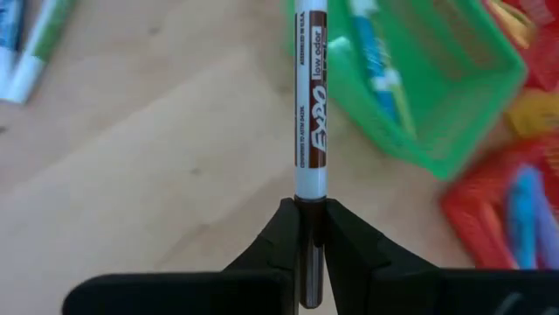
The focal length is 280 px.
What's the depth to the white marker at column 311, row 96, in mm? Approximately 84 mm.
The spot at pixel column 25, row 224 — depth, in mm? Approximately 162 mm.
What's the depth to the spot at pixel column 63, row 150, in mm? Approximately 167 mm.
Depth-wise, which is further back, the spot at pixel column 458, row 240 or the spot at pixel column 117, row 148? The spot at pixel column 458, row 240.
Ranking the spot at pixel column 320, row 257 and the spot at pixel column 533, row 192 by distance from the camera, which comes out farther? The spot at pixel column 533, row 192.
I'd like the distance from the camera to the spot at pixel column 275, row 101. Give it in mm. Approximately 207 mm.
